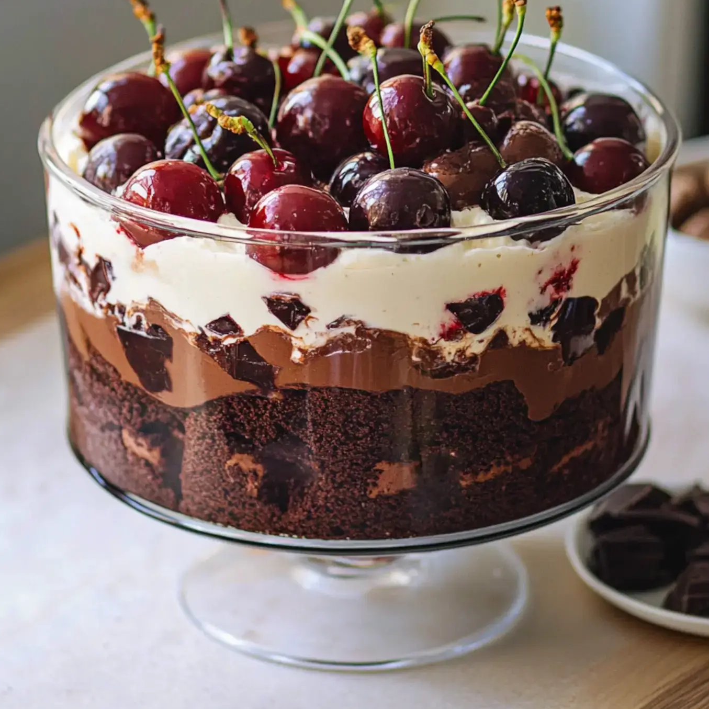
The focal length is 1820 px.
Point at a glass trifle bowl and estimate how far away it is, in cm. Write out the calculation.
Position in the image: (359, 393)
Opposite edges: (72, 426), (651, 360)
Size in the image = sqrt((651 - 72)^2 + (426 - 360)^2) = 583 px
Actual size: about 16.8 cm
Depth = focal length * actual size / size in the image = 1820 * 16.8 / 583 = 52.4 cm
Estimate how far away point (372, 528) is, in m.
0.530
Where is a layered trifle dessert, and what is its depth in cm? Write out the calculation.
Position in the image: (357, 274)
Opposite edges: (56, 279), (659, 269)
Size in the image = sqrt((659 - 56)^2 + (279 - 269)^2) = 603 px
Actual size: about 17.4 cm
Depth = focal length * actual size / size in the image = 1820 * 17.4 / 603 = 52.5 cm
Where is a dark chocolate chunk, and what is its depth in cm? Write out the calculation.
Position in the image: (631, 559)
Opposite edges: (592, 550), (677, 570)
Size in the image = sqrt((677 - 592)^2 + (570 - 550)^2) = 87 px
Actual size: about 2.9 cm
Depth = focal length * actual size / size in the image = 1820 * 2.9 / 87 = 60.7 cm
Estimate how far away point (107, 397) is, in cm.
54.9
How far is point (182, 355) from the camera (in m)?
0.517
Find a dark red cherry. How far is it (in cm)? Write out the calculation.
Position in the image: (171, 197)
Opposite edges: (126, 201), (217, 184)
Size in the image = sqrt((217 - 126)^2 + (201 - 184)^2) = 93 px
Actual size: about 2.6 cm
Depth = focal length * actual size / size in the image = 1820 * 2.6 / 93 = 50.9 cm
